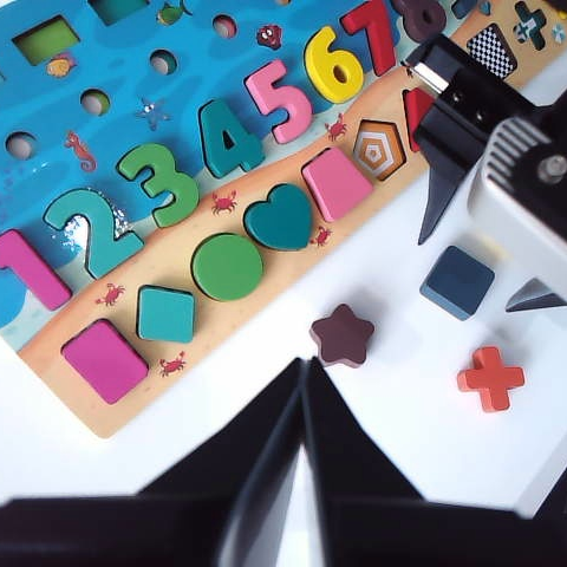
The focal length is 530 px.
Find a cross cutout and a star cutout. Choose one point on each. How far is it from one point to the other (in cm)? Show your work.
Cross cutout: pixel (491, 378), depth ~ 28.0 cm
Star cutout: pixel (341, 336), depth ~ 27.3 cm
Offset in the image plane ~ 8.2 cm
Depth offset = 28.0 - 27.3 = 0.7 cm
Distance = sqrt(offset in the image plane**2 + depth offset**2) = sqrt(8.2**2 + 0.7**2) = 8.2 cm
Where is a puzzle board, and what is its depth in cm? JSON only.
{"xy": [63, 89], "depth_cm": 24.0}
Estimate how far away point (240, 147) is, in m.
0.266
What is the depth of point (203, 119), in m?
0.261
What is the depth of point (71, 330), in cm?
23.8
